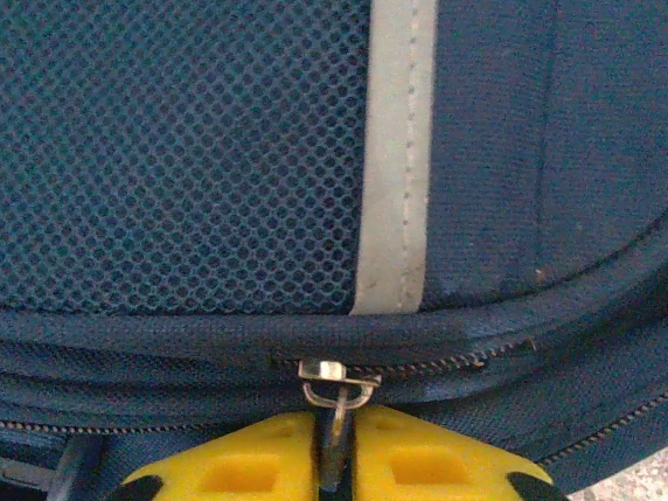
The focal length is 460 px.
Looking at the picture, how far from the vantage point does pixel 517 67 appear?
8.9 centimetres

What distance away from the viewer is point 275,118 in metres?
0.087

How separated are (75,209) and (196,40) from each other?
0.041 meters

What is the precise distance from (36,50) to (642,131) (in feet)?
0.405

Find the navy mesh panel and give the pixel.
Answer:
(153,125)

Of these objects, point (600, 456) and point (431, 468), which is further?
point (600, 456)

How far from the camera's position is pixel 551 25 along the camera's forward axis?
0.293 ft

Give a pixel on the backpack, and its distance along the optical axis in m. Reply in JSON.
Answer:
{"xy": [515, 148], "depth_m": 0.091}

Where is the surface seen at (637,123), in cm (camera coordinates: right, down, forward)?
(6.3, -2.7, 9.5)

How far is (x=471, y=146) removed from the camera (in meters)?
0.089

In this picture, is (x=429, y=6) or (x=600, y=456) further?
(x=600, y=456)

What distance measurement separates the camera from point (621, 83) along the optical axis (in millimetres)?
94

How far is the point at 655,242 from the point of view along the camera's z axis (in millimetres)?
94

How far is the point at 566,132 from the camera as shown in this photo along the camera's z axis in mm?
94

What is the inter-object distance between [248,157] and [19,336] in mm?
57

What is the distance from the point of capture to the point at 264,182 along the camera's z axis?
0.087 metres

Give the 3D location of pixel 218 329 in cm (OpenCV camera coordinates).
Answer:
(-2.2, 1.5, 8.7)
